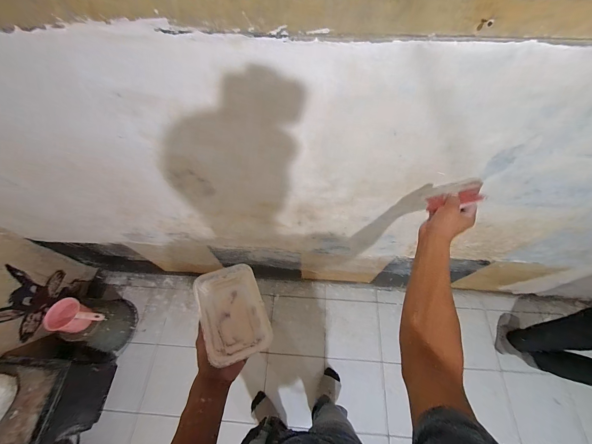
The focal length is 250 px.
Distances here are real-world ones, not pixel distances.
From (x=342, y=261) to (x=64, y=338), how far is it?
3.979ft

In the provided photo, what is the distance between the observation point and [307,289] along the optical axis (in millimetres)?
1427

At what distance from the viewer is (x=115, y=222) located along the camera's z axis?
908 millimetres

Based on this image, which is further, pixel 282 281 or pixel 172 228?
pixel 282 281

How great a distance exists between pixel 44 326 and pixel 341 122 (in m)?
1.418

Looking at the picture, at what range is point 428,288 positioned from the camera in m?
0.459

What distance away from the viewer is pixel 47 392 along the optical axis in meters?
0.902

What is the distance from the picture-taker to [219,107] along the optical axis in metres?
0.459

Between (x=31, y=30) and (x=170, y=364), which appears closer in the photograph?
(x=31, y=30)

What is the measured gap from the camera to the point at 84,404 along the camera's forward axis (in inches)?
43.64

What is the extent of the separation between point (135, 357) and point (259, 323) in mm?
1160

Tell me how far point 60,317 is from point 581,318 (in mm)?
2181

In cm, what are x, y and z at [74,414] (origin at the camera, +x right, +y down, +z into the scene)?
(-94.9, 82.4, 107.6)

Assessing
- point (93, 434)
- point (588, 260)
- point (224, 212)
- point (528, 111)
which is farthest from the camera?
point (93, 434)

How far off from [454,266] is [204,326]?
41.56 inches

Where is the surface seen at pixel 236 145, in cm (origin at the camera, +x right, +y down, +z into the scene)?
(-12.8, -16.5, 53.8)

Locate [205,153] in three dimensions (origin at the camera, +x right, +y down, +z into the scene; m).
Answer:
(-0.204, -0.153, 0.564)

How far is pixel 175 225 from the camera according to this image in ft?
2.832

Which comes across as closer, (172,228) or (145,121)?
(145,121)

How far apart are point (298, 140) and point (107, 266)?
1.381 metres

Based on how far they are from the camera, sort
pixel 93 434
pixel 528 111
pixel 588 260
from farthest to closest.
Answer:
pixel 93 434 → pixel 588 260 → pixel 528 111

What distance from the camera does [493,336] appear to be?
4.439ft

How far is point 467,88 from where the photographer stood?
1.298 feet
